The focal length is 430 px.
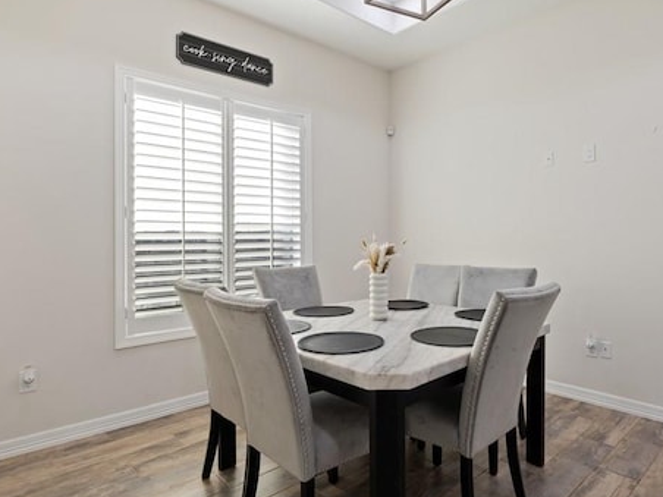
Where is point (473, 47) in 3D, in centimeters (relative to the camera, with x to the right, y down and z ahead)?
(122, -173, 357)

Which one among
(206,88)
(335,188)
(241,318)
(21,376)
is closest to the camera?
(241,318)

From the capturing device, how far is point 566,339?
9.93 ft

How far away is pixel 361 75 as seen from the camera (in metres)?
4.11

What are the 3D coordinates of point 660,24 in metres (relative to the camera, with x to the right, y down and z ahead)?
(2.08, -1.42, 2.51)

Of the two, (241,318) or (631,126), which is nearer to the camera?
(241,318)

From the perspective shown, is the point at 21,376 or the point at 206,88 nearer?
the point at 21,376

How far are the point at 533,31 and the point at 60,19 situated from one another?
3168mm

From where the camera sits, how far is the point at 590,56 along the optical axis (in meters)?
2.85

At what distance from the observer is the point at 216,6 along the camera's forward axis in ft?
10.4

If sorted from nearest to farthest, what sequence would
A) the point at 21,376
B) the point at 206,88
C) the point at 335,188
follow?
the point at 21,376, the point at 206,88, the point at 335,188

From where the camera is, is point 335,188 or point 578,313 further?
point 335,188

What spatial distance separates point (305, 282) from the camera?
287cm

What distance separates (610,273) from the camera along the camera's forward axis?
279cm

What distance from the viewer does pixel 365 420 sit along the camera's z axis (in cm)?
166

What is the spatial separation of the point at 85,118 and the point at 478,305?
104 inches

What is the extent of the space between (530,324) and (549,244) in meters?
1.83

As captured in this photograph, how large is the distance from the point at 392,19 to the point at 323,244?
1.96m

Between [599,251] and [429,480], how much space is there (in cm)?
194

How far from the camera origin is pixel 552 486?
1.93 meters

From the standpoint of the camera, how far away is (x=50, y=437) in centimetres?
261

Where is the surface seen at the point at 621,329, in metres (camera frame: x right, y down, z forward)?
(1.95, 0.54, 2.74)

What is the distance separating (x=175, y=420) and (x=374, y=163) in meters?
2.76
